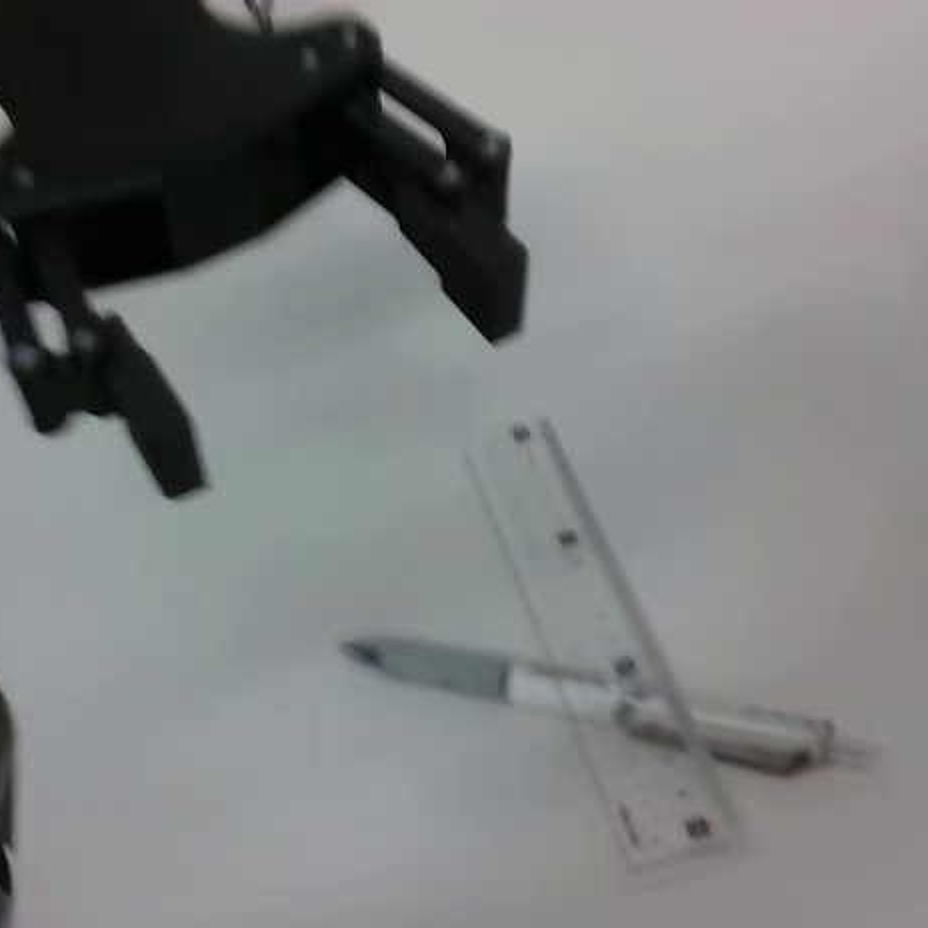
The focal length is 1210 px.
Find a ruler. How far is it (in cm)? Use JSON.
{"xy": [671, 809], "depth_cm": 30.7}
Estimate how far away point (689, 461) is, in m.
0.372
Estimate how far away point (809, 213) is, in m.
0.417
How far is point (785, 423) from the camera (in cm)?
36.9
